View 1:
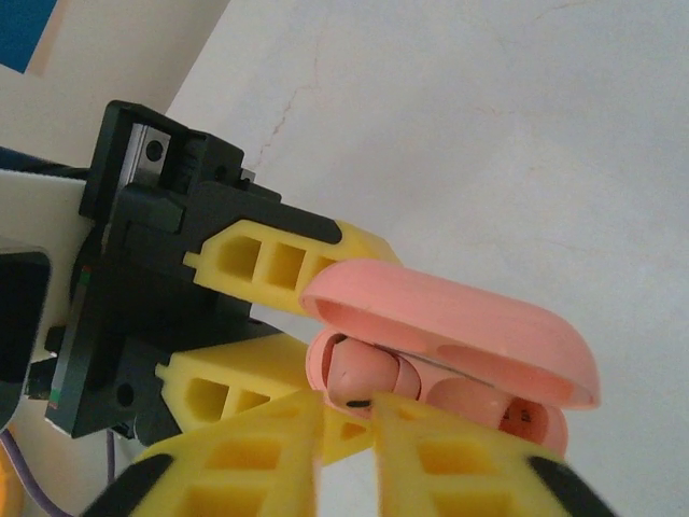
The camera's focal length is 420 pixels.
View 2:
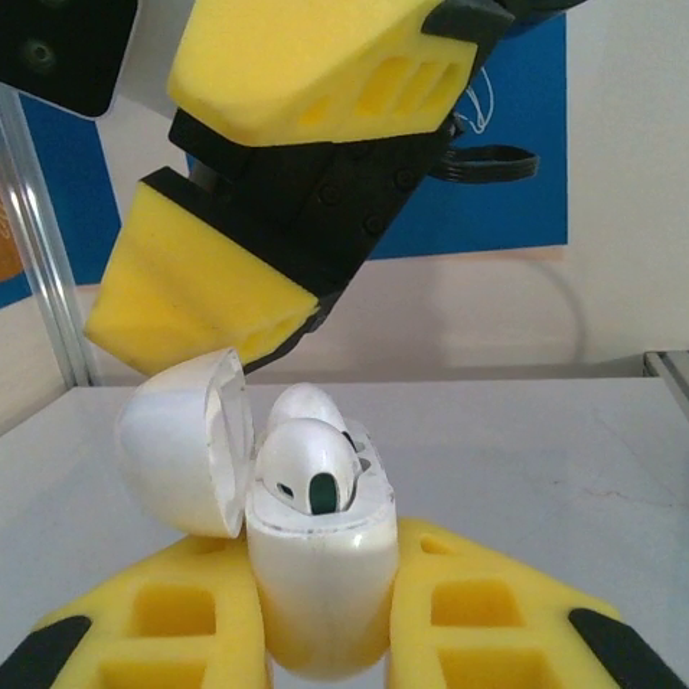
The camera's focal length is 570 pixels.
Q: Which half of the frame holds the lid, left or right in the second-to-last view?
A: right
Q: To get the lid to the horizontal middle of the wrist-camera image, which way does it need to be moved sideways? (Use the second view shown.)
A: right
